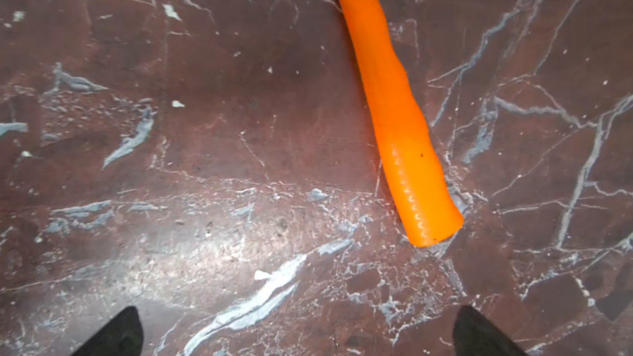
Input: How far are the gripper fingertips from the orange-handled sickle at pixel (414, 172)? Measure in inches.
Output: 3.7in
